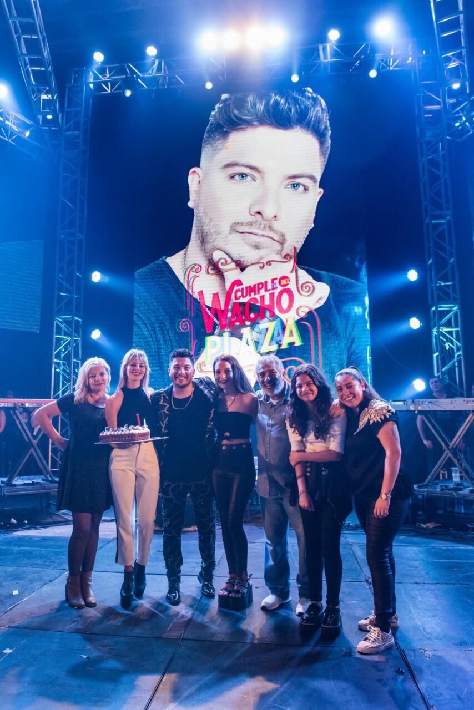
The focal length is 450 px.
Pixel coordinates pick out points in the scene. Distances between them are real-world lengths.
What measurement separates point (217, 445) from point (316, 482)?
71 centimetres

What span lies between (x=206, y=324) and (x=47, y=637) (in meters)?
4.98

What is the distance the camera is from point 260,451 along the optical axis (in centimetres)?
292

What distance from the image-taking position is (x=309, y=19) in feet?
24.1

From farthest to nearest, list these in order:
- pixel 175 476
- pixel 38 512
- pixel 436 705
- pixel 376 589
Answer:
pixel 38 512 → pixel 175 476 → pixel 376 589 → pixel 436 705

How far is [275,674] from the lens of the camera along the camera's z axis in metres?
2.00

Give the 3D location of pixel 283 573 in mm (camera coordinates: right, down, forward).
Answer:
(294, 1368, 2797)

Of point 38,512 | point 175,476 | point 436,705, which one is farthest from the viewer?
point 38,512

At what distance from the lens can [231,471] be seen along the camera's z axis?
9.18 ft

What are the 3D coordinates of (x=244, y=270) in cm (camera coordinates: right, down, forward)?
(11, -127, 672)

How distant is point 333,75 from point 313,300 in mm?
3707

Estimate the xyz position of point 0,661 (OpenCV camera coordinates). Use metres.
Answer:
(-1.12, 1.45, 2.12)

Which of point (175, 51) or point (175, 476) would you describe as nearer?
point (175, 476)

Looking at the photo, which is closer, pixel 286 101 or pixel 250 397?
pixel 250 397

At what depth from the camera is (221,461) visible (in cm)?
283

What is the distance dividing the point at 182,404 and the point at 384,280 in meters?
4.99

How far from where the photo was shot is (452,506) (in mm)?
5469

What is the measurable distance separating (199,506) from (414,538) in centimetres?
269

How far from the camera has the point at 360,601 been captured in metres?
2.85

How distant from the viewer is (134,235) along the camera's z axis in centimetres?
759

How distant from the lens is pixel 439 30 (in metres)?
6.61

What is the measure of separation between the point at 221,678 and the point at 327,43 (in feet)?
27.1
